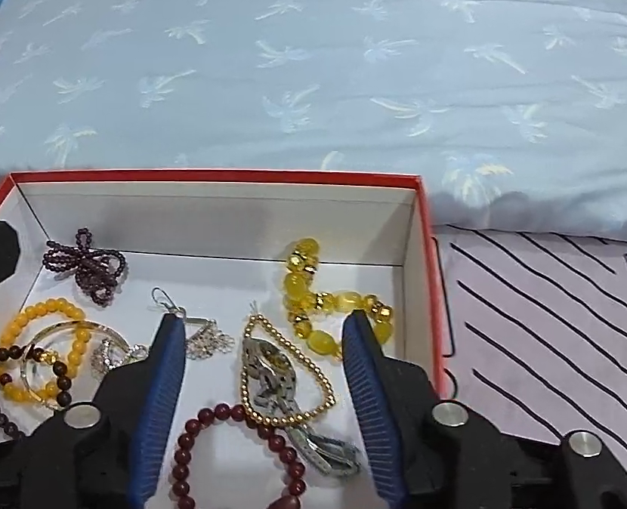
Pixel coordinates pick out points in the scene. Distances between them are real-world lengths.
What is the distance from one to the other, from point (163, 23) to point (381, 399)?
42.3 centimetres

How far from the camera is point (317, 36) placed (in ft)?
1.174

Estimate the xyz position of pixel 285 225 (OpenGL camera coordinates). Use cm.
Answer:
(-1.4, 1.5, -23.7)

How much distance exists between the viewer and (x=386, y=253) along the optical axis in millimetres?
248

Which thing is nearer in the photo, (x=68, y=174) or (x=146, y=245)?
(x=68, y=174)

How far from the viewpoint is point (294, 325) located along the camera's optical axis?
23.5 centimetres

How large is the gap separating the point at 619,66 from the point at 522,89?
14.2cm

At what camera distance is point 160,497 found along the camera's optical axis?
180mm

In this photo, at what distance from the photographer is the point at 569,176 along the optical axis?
24.8 centimetres

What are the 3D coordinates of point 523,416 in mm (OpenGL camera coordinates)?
(101, -78, -197)

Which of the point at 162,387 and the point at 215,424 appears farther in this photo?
the point at 215,424

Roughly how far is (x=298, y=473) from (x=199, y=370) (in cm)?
7.2

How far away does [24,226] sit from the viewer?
24.3cm

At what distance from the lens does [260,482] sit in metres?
0.186

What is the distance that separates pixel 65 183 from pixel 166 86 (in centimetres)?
12.9

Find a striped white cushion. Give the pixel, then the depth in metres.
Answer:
(600, 347), 0.215 metres

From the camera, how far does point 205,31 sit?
375 millimetres

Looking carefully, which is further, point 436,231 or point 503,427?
point 436,231
